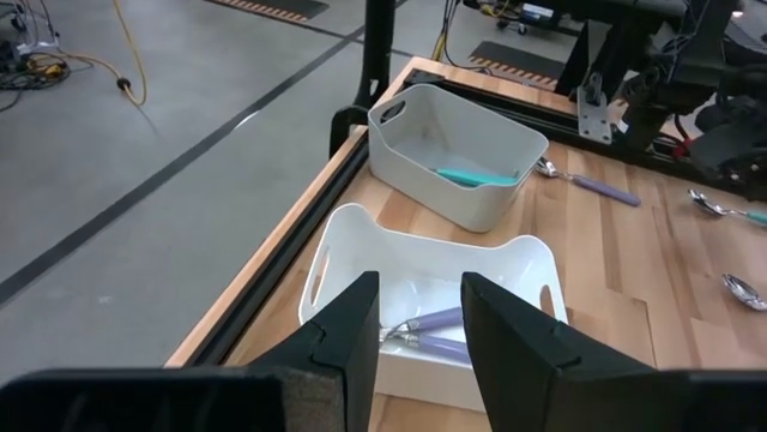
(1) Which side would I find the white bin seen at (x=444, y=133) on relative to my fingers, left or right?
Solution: Going by the photo, right.
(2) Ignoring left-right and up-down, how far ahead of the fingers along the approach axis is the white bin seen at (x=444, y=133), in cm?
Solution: Estimated 44.2 centimeters.
